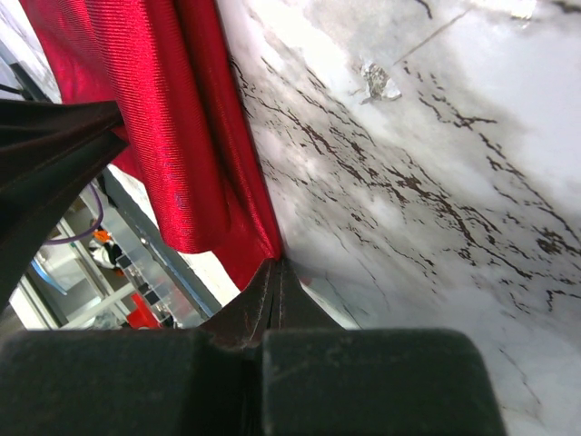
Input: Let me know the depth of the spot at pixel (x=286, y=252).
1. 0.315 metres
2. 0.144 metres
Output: 2
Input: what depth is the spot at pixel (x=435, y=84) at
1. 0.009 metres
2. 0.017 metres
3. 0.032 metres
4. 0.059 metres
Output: 4
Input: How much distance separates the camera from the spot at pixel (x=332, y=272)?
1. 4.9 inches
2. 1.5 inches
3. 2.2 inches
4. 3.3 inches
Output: 1
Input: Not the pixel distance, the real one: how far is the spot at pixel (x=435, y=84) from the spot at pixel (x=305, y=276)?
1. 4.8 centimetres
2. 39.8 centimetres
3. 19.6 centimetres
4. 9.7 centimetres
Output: 4
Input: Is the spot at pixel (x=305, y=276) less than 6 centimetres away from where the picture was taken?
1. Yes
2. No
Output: 2
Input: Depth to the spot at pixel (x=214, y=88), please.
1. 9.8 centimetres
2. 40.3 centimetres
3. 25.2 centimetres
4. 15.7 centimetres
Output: 1
